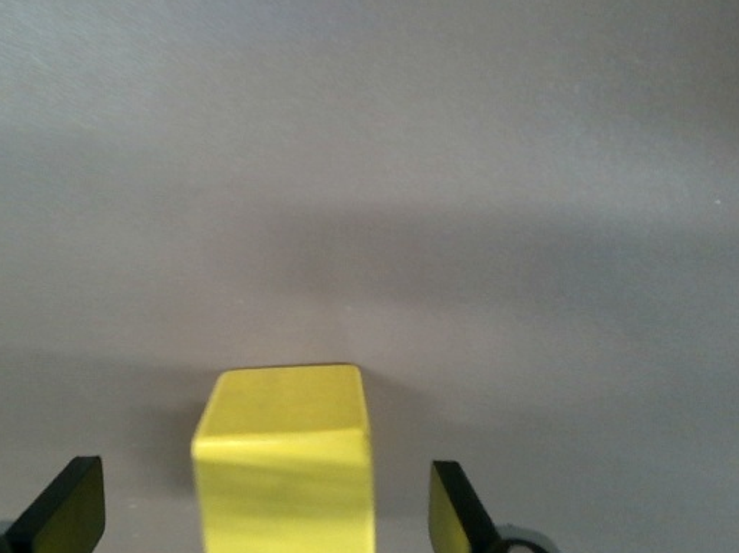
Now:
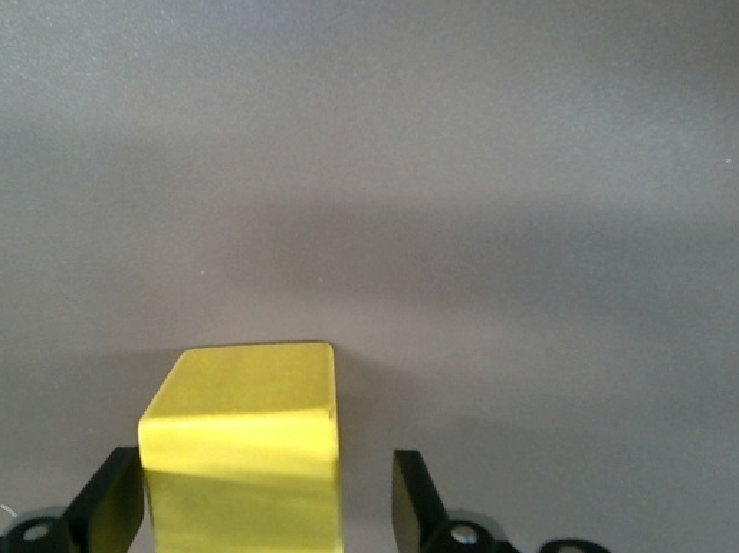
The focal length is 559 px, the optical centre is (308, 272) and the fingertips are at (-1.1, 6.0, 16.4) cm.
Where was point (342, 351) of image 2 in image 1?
[369, 370]
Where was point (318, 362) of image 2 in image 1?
[348, 384]
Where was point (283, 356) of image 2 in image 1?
[316, 379]
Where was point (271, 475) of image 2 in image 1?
[311, 487]
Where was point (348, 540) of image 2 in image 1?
[380, 544]
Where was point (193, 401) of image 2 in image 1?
[240, 421]
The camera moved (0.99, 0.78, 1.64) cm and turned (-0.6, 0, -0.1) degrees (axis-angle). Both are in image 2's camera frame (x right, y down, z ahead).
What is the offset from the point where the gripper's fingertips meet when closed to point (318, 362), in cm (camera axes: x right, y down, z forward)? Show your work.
Same point in image 1: (348, 384)
Lens distortion: small
Without the rotation = (348, 384) rotated by (0.6, 0, 0.1) degrees = (348, 378)
Parallax in x = 348 − 318 = 30 px
Pixels from centre = 348 − 308 = 40 px
Depth = (focal length × move right − pixels from centre × move ahead) ÷ parallax = (559 × 0.99 − 40 × 1.64) ÷ 30 = (553.41 − 65.6) ÷ 30 = 487.81 ÷ 30 = 16.3 cm
Right of the camera = (x − centre x) × depth ÷ focal length = (318 − 308) × 16.3 ÷ 559 = 0.3 cm
Down from the camera = (y − centre y) × depth ÷ focal length = (362 − 272) × 16.3 ÷ 559 = 2.6 cm
Offset = (right, down, depth) − fingertips = (0.3, 2.6, 16.3) − (-1.1, 6.0, 16.4) = (1.4, -3.4, -0.1) cm
Is that point where the fingertips would close? no
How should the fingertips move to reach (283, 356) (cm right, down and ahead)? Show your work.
Same point in image 1: (316, 379)
Lens distortion: small
Without the rotation = (316, 379) rotated by (0.6, 0, 0.1) degrees = (316, 373)
Parallax in x = 316 − 283 = 33 px
Pixels from centre = 316 − 308 = 8 px
Depth = (focal length × move right − pixels from centre × move ahead) ÷ parallax = (559 × 0.99 − 8 × 1.64) ÷ 33 = (553.41 − 13.12) ÷ 33 = 540.29 ÷ 33 = 16.4 cm
Right of the camera = (x − centre x) × depth ÷ focal length = (283 − 308) × 16.4 ÷ 559 = -0.7 cm
Down from the camera = (y − centre y) × depth ÷ focal length = (356 − 272) × 16.4 ÷ 559 = 2.5 cm
Offset = (right, down, depth) − fingertips = (-0.7, 2.5, 16.4) − (-1.1, 6.0, 16.4) = (0.4, -3.5, 0.0) cm
Is that point where the fingertips would close? no
